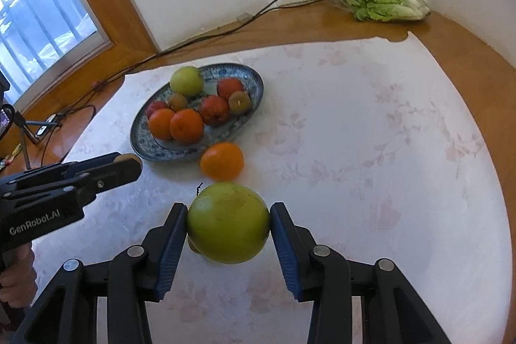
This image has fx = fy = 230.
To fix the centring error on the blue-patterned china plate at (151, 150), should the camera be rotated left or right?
left
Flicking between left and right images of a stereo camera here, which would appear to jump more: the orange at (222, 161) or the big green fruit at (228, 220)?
the big green fruit
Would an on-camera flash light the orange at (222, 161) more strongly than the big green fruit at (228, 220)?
no
